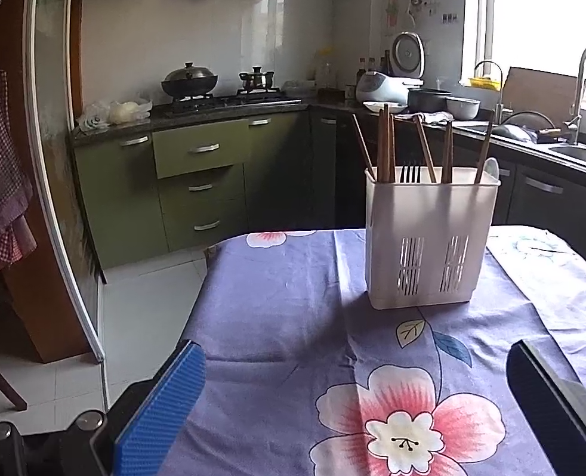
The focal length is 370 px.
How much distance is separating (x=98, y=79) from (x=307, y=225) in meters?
1.604

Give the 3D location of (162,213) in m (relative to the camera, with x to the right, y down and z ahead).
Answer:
(-0.685, -0.125, 1.827)

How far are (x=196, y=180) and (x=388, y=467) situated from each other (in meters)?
1.756

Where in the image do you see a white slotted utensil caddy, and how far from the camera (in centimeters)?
(431, 243), 37.7 centimeters

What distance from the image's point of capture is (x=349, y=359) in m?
0.348

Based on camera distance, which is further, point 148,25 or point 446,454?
point 148,25

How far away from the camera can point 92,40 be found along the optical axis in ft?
5.677

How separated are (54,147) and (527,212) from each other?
171.9 cm

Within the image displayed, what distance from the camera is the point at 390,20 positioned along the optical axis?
192.0cm

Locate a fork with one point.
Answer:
(410, 175)

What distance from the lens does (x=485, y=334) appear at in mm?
358

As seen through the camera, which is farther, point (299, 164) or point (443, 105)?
point (299, 164)

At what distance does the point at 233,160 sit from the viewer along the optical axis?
1.784 metres

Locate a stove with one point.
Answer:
(216, 100)

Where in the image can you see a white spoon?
[490, 169]

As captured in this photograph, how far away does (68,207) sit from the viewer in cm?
138.1

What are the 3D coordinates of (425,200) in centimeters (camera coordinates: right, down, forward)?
(13.3, -3.8, 35.3)

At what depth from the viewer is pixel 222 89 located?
2205mm

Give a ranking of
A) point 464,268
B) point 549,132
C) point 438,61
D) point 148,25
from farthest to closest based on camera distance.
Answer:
point 148,25, point 438,61, point 549,132, point 464,268

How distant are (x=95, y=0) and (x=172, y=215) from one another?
56.49 inches

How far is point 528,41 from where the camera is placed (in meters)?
1.304
